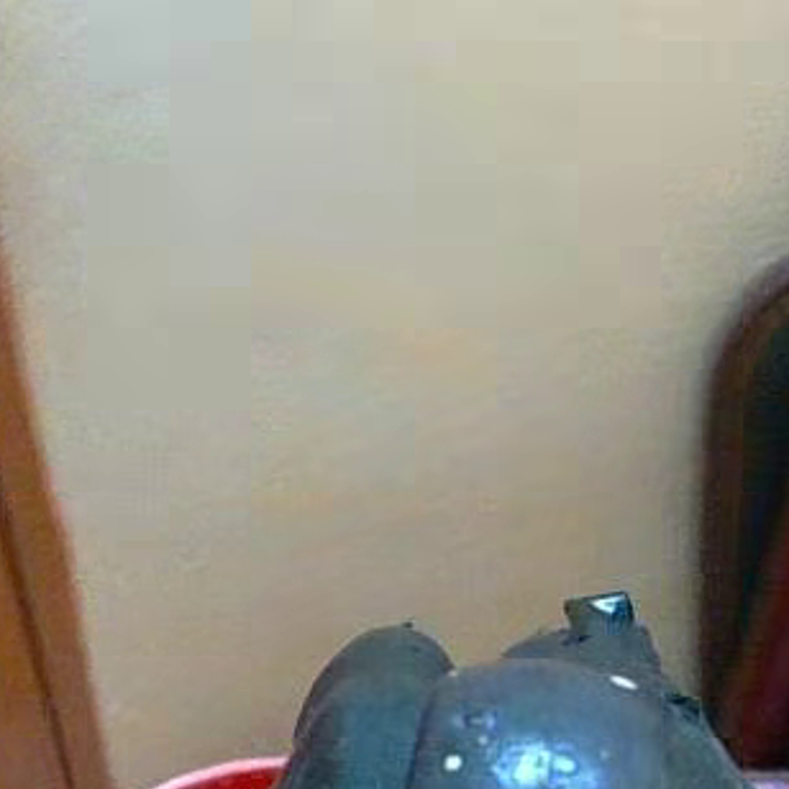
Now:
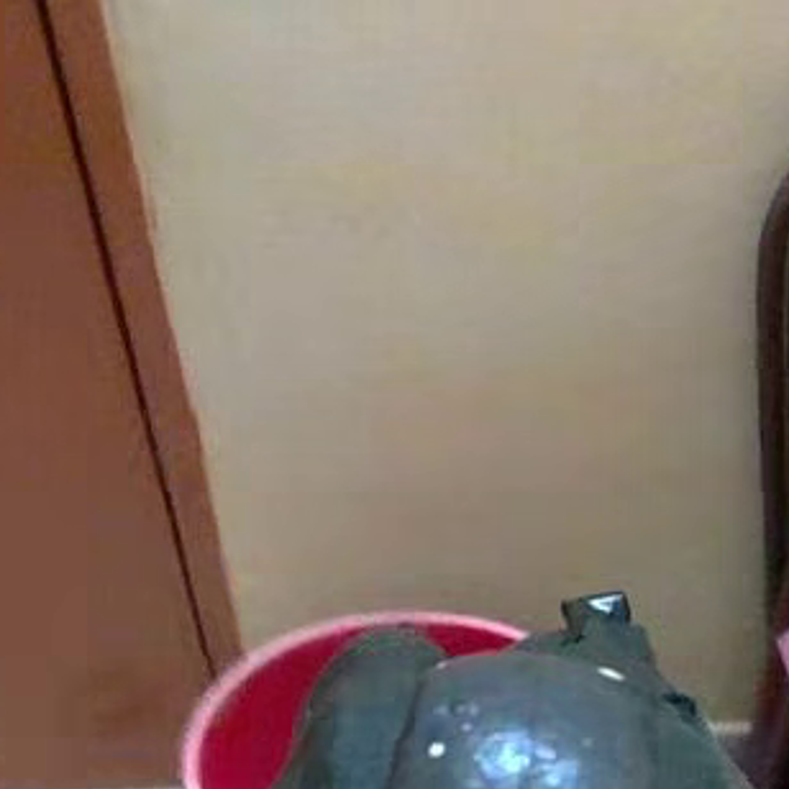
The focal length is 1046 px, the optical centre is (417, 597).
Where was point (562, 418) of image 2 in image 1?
[480, 549]
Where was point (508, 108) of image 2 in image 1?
[435, 217]
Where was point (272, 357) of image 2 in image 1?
[157, 470]
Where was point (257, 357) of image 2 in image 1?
[139, 469]
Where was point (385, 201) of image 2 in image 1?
[293, 307]
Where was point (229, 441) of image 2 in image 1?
[104, 560]
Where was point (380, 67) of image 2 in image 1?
[292, 163]
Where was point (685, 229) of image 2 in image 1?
[622, 356]
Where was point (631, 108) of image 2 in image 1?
[570, 226]
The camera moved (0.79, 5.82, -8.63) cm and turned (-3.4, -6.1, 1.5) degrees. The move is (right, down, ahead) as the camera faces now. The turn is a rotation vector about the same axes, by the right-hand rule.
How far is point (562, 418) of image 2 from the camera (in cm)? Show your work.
Match in image 1: (480, 549)
Lens distortion: small
With the camera's turn undone = (480, 549) rotated by (3.4, 6.1, -1.5) degrees = (591, 482)
Shift in y = 482 − 418 = 64 px
Pixels from centre = 482 − 597 = -115 px
Depth = (focal length × move down − pixels from centre × move ahead) / shift = (1046 × 5.82 − (-115) × (-8.63)) / 64 = (6087.72 − 992.45) / 64 = 5095.27 / 64 = 79.6 cm
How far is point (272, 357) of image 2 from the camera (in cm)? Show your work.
Match in image 1: (157, 470)
Lens distortion: small
With the camera's turn undone = (157, 470) rotated by (3.4, 6.1, -1.5) degrees = (267, 415)
Shift in y = 415 − 357 = 58 px
Pixels from centre = 415 − 597 = -182 px
Depth = (focal length × move down − pixels from centre × move ahead) / shift = (1046 × 5.82 − (-182) × (-8.63)) / 58 = (6087.72 − 1570.66) / 58 = 4517.06 / 58 = 77.9 cm
